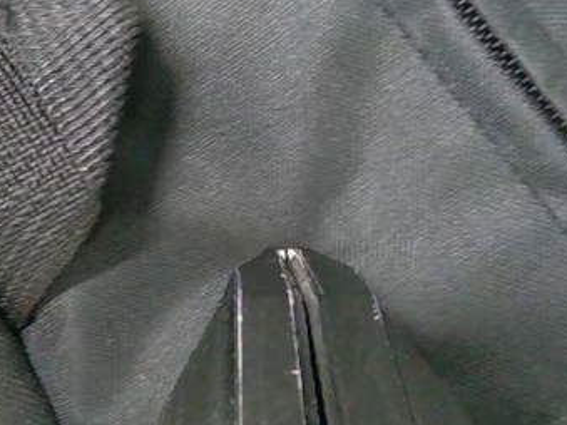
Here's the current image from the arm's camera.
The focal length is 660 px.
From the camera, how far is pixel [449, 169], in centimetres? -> ~9.3 cm
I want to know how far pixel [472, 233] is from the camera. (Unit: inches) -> ~3.6 in
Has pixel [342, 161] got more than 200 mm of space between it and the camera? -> nope
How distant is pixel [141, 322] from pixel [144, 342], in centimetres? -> ~0.3 cm
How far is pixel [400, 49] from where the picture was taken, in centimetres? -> ~9.5 cm
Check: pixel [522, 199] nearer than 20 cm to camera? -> yep
